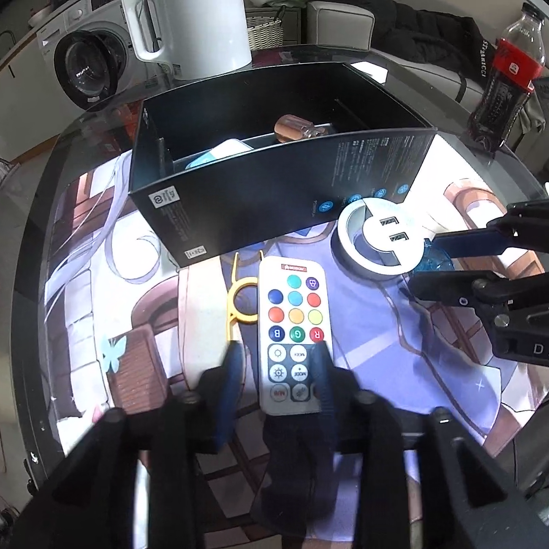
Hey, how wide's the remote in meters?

approx. 0.039 m

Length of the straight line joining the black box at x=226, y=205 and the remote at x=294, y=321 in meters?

approx. 0.070 m

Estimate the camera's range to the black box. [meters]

approx. 0.128 m

